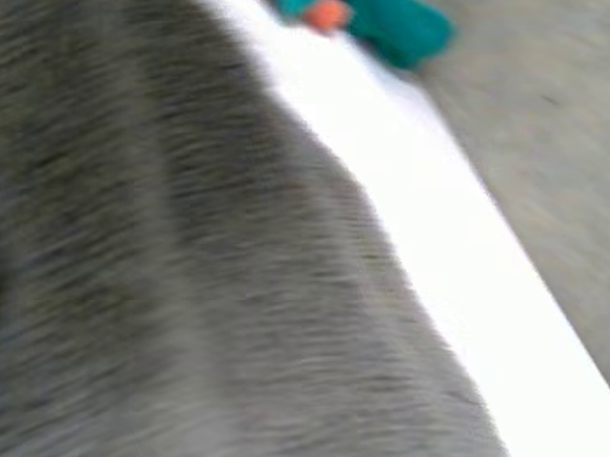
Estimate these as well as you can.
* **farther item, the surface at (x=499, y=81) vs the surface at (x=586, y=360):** surface at (x=499, y=81)
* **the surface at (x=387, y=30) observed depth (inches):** 24.3
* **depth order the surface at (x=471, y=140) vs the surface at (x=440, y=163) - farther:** surface at (x=471, y=140)
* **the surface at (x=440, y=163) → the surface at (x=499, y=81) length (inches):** 7.5
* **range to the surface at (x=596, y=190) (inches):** 25.8
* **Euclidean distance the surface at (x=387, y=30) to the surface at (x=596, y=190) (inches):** 9.5
